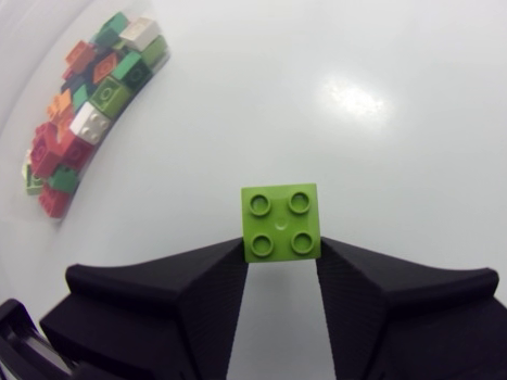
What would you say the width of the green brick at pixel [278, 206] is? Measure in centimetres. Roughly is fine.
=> 3 cm.
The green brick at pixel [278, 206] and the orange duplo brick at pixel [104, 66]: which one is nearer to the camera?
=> The green brick.
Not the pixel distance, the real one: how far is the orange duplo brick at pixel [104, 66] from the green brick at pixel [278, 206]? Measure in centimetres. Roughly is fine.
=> 19 cm.
